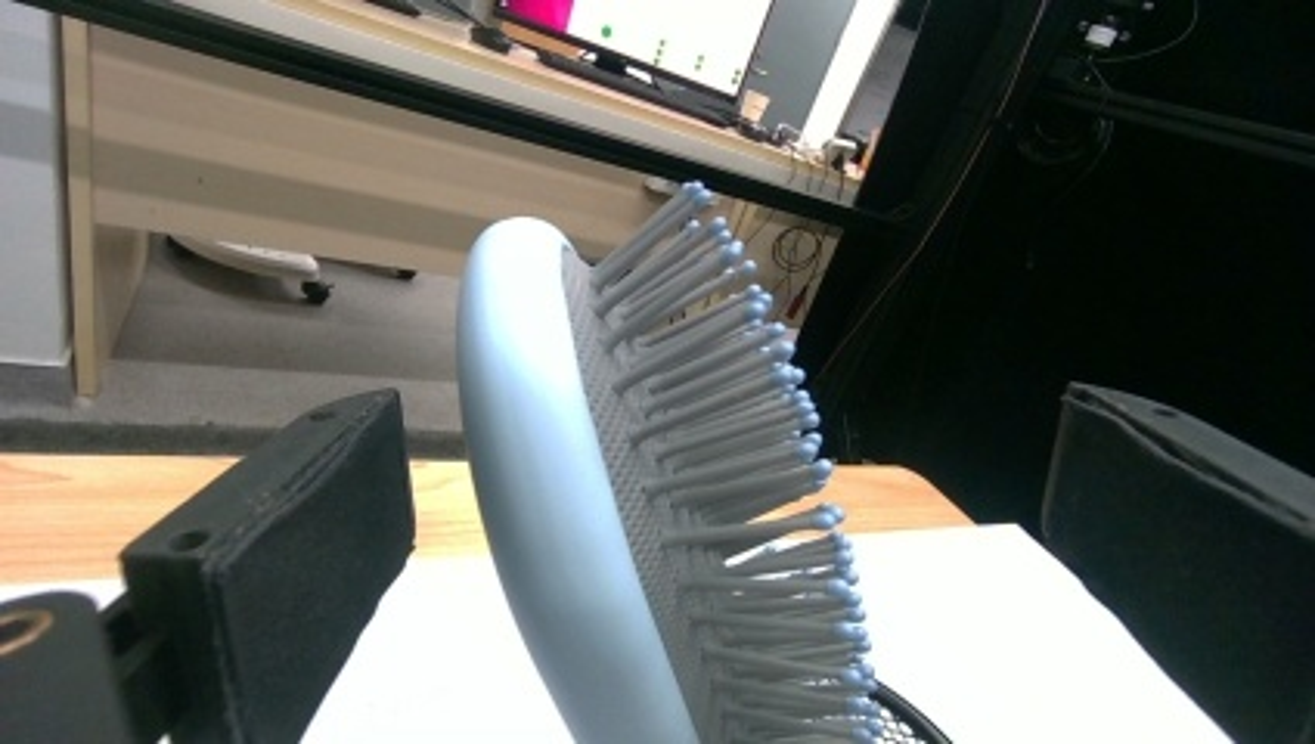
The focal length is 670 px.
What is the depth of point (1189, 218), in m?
1.092
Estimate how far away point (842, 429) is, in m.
1.431
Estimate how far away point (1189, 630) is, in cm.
7.1
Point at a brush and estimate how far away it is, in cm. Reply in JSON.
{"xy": [677, 581], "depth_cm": 7.9}
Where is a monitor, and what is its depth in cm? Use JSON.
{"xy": [686, 38], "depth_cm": 157.3}
